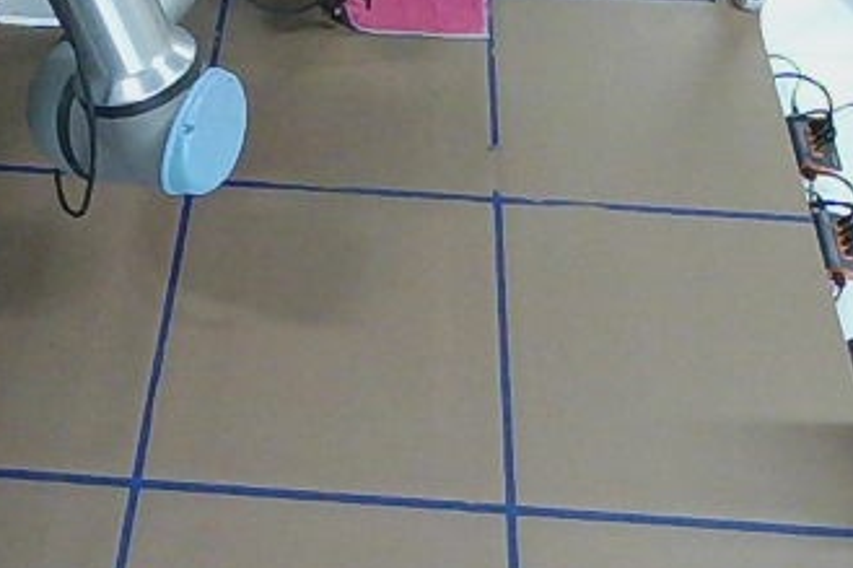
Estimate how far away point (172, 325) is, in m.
1.131
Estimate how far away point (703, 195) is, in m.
1.240
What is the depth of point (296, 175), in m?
1.254
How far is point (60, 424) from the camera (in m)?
1.059
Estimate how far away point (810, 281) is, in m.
1.163
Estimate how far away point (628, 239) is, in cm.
119.8
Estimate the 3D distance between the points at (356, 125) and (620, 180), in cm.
35.9
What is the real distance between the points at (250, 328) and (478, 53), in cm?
55.1
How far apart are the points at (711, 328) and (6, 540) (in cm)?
82.7
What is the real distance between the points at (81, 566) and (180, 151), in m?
0.455
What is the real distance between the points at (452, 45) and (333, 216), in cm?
35.3
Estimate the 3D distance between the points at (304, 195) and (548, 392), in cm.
39.1
